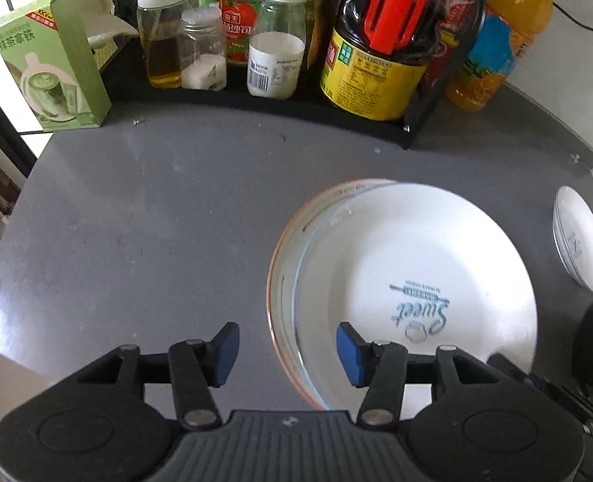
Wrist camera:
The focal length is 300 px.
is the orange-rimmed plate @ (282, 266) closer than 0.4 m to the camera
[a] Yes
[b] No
a
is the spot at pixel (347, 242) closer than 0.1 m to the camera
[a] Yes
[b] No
b
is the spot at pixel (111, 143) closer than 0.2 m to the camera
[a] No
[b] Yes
a
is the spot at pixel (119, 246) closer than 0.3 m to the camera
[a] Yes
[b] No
a
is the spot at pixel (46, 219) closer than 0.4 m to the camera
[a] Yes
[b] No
a
